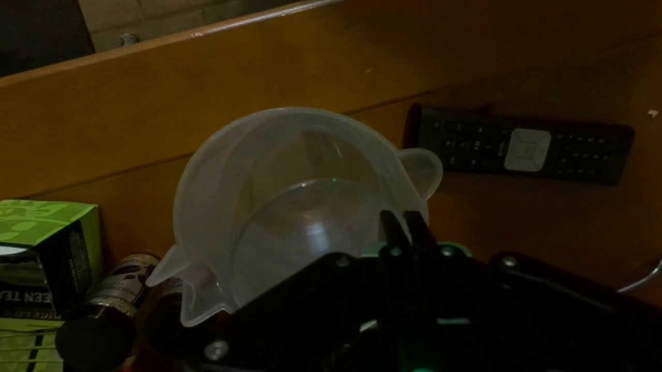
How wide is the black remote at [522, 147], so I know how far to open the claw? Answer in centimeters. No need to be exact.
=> approx. 4 cm
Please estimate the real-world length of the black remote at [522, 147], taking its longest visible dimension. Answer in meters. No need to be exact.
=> approx. 0.19 m
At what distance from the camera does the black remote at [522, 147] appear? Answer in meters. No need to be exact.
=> approx. 0.30 m
